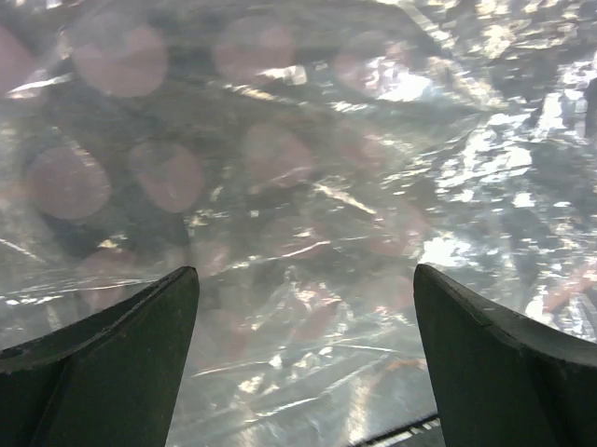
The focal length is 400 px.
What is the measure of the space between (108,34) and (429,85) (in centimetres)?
15.0

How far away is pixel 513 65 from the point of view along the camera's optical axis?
229 millimetres

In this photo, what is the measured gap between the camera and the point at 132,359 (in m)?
0.095

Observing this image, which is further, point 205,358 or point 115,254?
point 205,358

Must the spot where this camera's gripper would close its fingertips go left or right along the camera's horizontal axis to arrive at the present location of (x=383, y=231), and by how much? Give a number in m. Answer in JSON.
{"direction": "right", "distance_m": 0.044}

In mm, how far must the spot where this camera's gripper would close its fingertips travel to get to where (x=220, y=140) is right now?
67

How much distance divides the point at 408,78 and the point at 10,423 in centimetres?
20.1

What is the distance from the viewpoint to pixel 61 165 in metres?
0.146

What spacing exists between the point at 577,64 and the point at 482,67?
0.084 m

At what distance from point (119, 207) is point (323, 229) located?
0.092m

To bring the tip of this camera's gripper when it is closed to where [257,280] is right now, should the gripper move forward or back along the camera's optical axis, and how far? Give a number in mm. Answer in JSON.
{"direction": "forward", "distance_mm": 41}

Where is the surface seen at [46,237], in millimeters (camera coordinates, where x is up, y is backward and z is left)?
(-5, -149, 93)

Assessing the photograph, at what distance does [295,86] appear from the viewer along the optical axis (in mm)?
177

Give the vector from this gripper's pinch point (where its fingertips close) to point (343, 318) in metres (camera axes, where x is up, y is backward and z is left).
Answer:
(-0.033, -0.069, -0.022)

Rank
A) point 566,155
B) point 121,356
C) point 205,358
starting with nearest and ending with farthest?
point 121,356 → point 205,358 → point 566,155

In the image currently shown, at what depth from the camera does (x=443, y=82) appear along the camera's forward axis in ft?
0.694

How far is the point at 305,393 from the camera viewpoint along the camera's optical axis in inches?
8.59

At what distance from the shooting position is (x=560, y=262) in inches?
11.51

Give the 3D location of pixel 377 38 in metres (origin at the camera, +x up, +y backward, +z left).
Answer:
(0.088, -0.189, -0.037)

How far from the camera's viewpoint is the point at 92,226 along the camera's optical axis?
0.155m

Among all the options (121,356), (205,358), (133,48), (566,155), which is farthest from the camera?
(566,155)

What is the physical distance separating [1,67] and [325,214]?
0.446ft

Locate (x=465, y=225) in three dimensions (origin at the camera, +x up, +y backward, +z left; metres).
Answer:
(-0.001, -0.242, -0.101)

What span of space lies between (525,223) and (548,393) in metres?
0.232

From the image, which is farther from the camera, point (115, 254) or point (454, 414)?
point (115, 254)

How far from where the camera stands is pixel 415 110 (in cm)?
20.8

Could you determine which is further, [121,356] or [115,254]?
[115,254]
